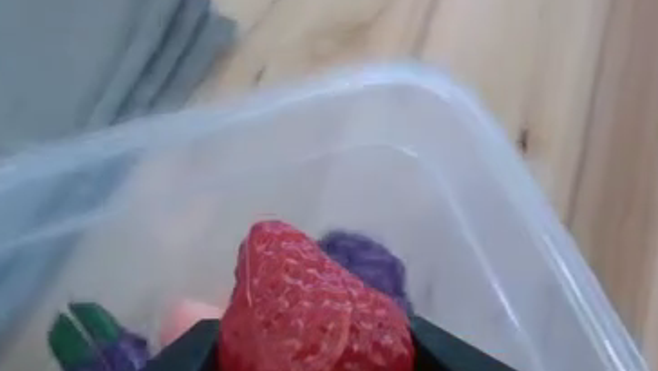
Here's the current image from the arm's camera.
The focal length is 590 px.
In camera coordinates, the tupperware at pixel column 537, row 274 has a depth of 0.14 m.
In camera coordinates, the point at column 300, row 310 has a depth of 0.09 m.
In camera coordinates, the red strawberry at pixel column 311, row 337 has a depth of 0.09 m.
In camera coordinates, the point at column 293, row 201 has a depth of 0.24 m.
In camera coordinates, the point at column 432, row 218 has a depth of 0.24 m.
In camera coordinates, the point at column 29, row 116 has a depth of 0.23 m.
